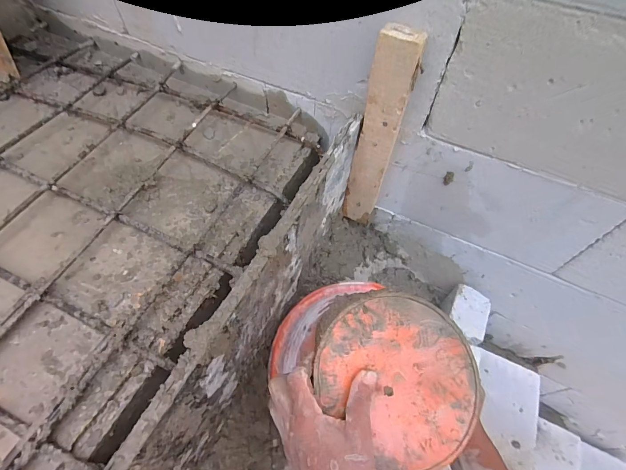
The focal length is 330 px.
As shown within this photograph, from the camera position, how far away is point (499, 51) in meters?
0.407

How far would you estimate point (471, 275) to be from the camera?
74.4 centimetres

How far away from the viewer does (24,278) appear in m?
0.439

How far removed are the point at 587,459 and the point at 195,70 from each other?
1.472 metres

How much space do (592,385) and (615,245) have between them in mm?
550

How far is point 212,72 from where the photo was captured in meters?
0.648

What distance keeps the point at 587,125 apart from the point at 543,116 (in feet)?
0.166

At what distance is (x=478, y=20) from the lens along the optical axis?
15.48 inches

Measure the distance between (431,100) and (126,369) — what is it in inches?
21.38

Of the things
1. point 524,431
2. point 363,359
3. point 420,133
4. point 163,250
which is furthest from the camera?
point 524,431

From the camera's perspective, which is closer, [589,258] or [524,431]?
[589,258]

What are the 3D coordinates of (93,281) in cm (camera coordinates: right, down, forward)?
(-29.7, 6.4, 45.0)

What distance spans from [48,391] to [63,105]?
0.503 metres

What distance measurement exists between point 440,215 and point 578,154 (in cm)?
24.2

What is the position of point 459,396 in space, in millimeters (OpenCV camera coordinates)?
(164, 180, 372)

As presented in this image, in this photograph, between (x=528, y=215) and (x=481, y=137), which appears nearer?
(x=481, y=137)

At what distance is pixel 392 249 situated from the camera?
791mm

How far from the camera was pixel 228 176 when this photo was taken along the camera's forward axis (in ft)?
1.853

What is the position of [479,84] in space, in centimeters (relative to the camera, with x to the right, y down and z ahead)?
(22.3, -20.0, 44.3)

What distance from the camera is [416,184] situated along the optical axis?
0.621 meters

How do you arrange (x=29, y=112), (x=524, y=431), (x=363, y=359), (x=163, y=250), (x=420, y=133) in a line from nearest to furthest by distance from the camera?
(x=363, y=359), (x=163, y=250), (x=420, y=133), (x=29, y=112), (x=524, y=431)

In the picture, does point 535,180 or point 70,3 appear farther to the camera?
point 70,3

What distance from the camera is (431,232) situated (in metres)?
0.698
